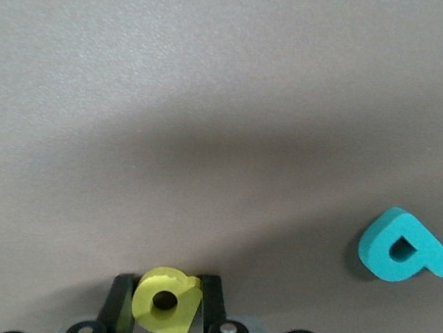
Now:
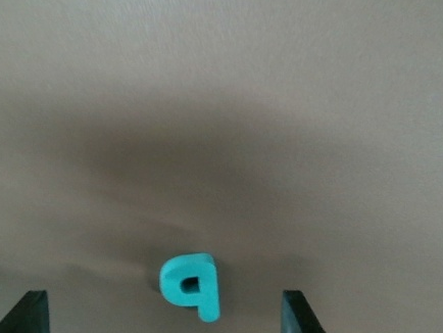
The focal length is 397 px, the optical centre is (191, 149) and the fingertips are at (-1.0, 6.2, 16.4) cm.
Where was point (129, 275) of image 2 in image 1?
[325, 277]
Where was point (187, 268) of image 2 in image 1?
[385, 233]
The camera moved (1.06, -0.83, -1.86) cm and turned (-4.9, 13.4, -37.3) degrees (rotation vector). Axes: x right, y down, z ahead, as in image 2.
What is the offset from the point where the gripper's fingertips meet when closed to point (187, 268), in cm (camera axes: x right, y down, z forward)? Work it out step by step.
Same point in image 1: (385, 233)
Lens distortion: small
Without the rotation = (385, 233) rotated by (4.9, -13.4, 37.3) degrees = (212, 260)
Parallax in x = 212 - 187 = 25 px
Pixels from centre = 212 - 191 = 21 px
Depth = (focal length * move right - pixels from centre * move ahead) / parallax = (397 * 1.06 - 21 * (-1.86)) / 25 = (420.82 - (-39.06)) / 25 = 459.88 / 25 = 18.4 cm
Right of the camera = (x - centre x) * depth / focal length = (187 - 191) * 18.4 / 397 = -0.2 cm
Down from the camera = (y - centre y) * depth / focal length = (268 - 149) * 18.4 / 397 = 5.5 cm
Offset = (right, down, depth) - fingertips = (-0.2, 5.5, 18.4) - (-1.0, 6.2, 16.4) = (0.8, -0.7, 2.0) cm
Between the fingers? no
